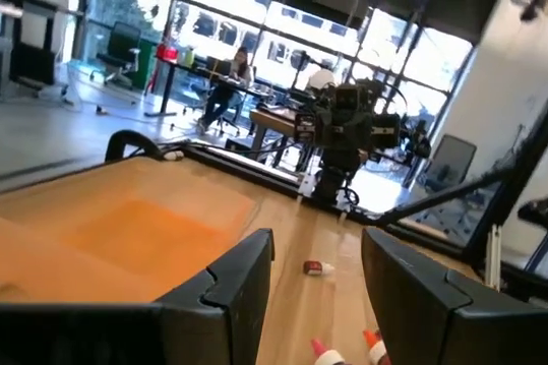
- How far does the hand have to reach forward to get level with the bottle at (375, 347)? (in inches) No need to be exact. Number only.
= 7
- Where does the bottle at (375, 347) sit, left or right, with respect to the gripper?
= right
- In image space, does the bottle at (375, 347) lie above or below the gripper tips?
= below
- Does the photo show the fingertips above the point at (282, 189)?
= no
